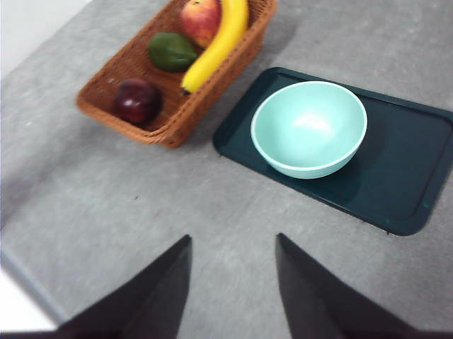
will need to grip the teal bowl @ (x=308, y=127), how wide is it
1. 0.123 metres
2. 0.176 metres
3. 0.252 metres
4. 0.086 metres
1
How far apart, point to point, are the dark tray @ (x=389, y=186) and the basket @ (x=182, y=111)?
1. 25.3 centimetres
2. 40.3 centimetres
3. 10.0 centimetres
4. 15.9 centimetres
1
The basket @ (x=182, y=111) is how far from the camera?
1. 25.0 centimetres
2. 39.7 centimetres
2
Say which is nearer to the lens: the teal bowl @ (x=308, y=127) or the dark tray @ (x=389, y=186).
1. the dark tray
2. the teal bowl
1
